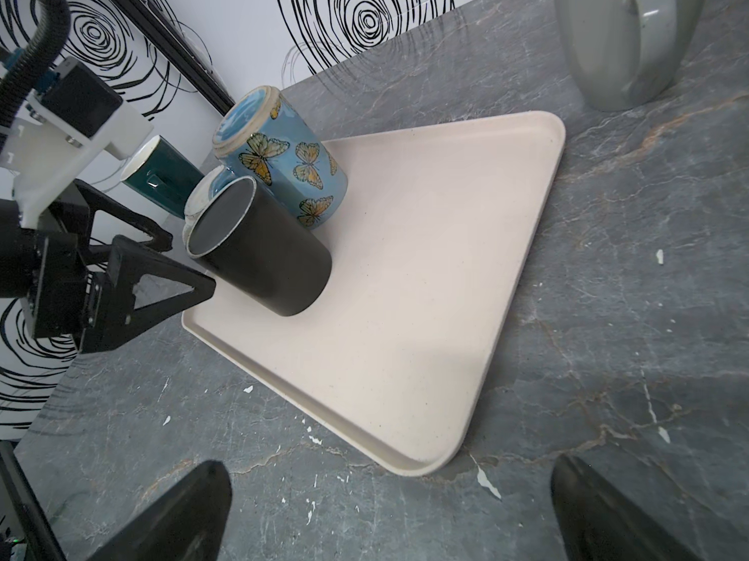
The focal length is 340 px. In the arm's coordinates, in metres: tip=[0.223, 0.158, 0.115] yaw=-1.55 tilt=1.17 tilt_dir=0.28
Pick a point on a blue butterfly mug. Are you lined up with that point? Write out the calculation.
Blue butterfly mug: at (282, 160)
Where the gripper would land if it went straight down: (495, 504)
Offset right in the image ≈ -0.127 m
Offset up in the image ≈ 0.258 m
Image right, in the arm's axes = (cos(yaw), sin(yaw)) = (cos(-1.55), sin(-1.55)) = (0.021, -1.000)
Image up, in the arm's axes = (-sin(yaw), cos(yaw)) = (1.000, 0.021)
Move = offset right × image right + offset up × image up = -0.127 × (0.021, -1.000) + 0.258 × (1.000, 0.021) = (0.255, 0.132) m
Target = tip + move = (0.223, 0.158) + (0.255, 0.132) = (0.478, 0.290) m
Distance to move = √(0.255² + 0.132²) = 0.287 m
Lined up (within 0.02 m)? 0.287 ≥ 0.02, so no
